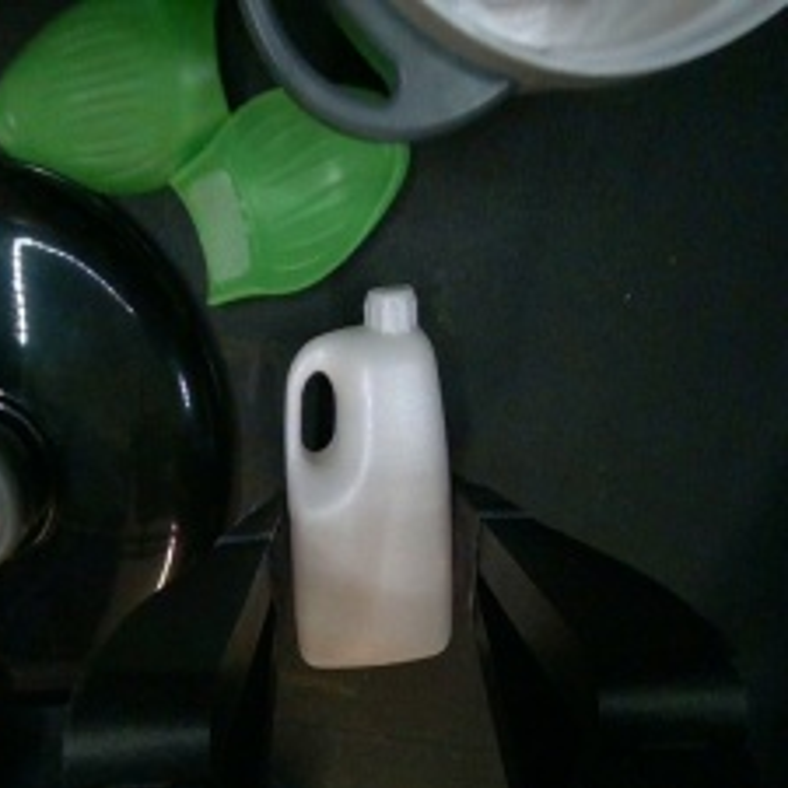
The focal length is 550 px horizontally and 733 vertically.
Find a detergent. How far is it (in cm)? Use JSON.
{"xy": [372, 492], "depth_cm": 12.9}
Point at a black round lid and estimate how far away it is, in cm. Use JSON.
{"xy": [33, 386], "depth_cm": 13.5}
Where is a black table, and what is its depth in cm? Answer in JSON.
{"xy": [646, 316], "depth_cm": 15.0}
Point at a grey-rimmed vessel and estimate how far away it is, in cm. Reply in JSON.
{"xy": [506, 43], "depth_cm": 8.6}
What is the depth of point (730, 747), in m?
0.071
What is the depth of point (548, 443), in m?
0.158
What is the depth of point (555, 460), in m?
0.159
